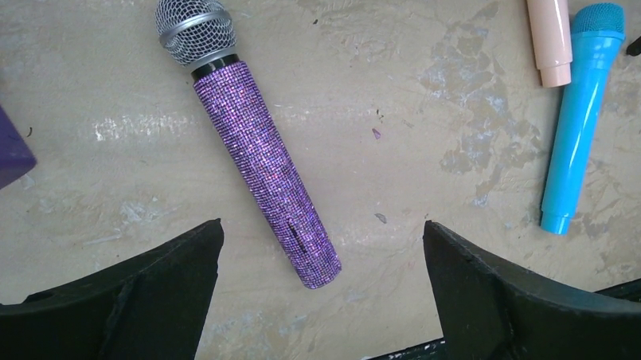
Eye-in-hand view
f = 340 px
- How far would my fingertips travel in a straight line to get to the pink microphone located at <555, 17>? A rough figure will do.
- 13 inches
- How far must I push the gripper forward so the fingertips line up with the glittery purple microphone located at <193, 25>? A rough figure will do.
- 5 inches
- The blue microphone located at <597, 29> sideways from the fingers: how far? A rough figure will do.
- 10 inches to the right
